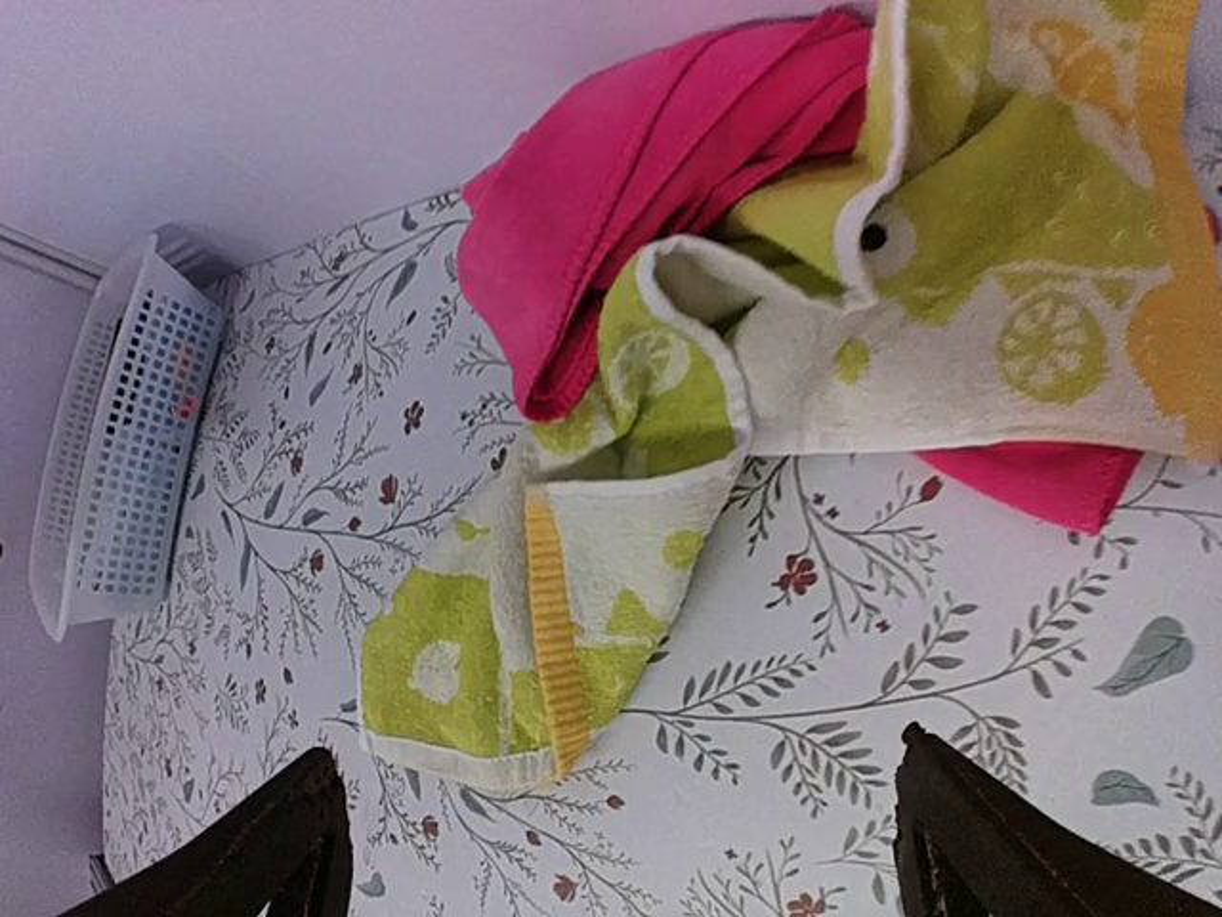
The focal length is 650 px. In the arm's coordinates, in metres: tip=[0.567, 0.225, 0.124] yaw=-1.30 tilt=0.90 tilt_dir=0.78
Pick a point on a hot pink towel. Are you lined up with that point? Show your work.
Hot pink towel: at (631, 213)
Going straight down, the gripper lands at: (817, 713)
Error right in the image ≈ -0.021 m
Error up in the image ≈ 0.146 m
Image right, in the arm's axes = (cos(yaw), sin(yaw)) = (cos(-1.30), sin(-1.30)) = (0.267, -0.964)
Image up, in the arm's axes = (-sin(yaw), cos(yaw)) = (0.964, 0.267)
Move = error right × image right + error up × image up = -0.021 × (0.267, -0.964) + 0.146 × (0.964, 0.267) = (0.135, 0.059) m
New position = tip + move = (0.567, 0.225) + (0.135, 0.059) = (0.702, 0.284) m
Length of the move = √(0.135² + 0.059²) = 0.147 m
Lined up (within 0.02 m)? 0.147 ≥ 0.02, so no
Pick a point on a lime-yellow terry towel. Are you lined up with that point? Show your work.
Lime-yellow terry towel: at (575, 575)
Going straight down, the gripper lands at: (817, 713)
Error right in the image ≈ -0.074 m
Error up in the image ≈ 0.050 m
Image right, in the arm's axes = (cos(yaw), sin(yaw)) = (cos(-1.30), sin(-1.30)) = (0.267, -0.964)
Image up, in the arm's axes = (-sin(yaw), cos(yaw)) = (0.964, 0.267)
Move = error right × image right + error up × image up = -0.074 × (0.267, -0.964) + 0.050 × (0.964, 0.267) = (0.028, 0.085) m
New position = tip + move = (0.567, 0.225) + (0.028, 0.085) = (0.595, 0.310) m
Length of the move = √(0.028² + 0.085²) = 0.089 m
Lined up (within 0.02 m)? 0.089 ≥ 0.02, so no
